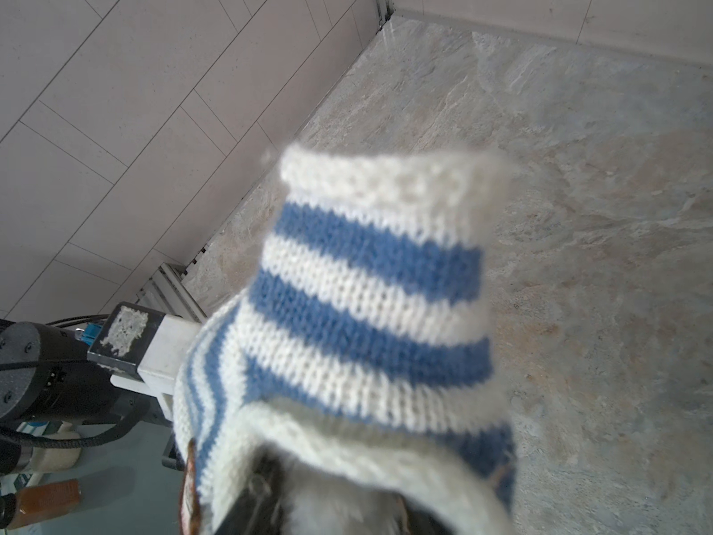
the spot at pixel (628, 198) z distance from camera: 41.8cm
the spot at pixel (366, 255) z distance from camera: 6.3cm
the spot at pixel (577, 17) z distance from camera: 52.7cm
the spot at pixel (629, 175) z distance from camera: 42.8cm
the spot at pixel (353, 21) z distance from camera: 70.3cm
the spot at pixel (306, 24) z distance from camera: 63.0cm
